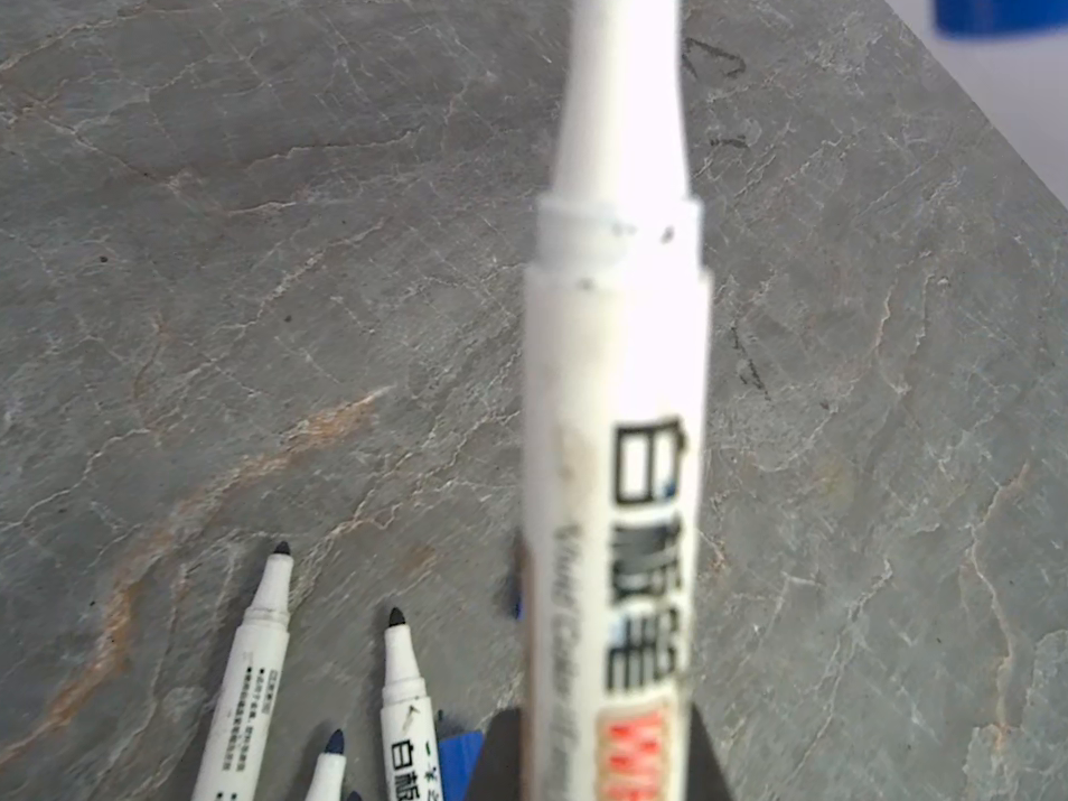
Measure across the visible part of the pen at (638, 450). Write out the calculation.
Actual size ≈ 1.3 cm
Opposite edges: (523, 445), (703, 453)
Apparent size = √((703 − 523)² + (453 − 445)²) = 180 px
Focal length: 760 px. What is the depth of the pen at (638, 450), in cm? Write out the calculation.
Depth = focal length × actual size / apparent size = 760 × 1.3 / 180 = 5.5 cm
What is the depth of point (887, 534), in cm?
31.6
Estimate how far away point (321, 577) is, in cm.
22.3
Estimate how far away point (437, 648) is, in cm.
22.6
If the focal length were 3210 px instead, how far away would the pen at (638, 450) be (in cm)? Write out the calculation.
Depth = focal length × actual size / apparent size = 3210 × 1.3 / 180 = 23.2 cm
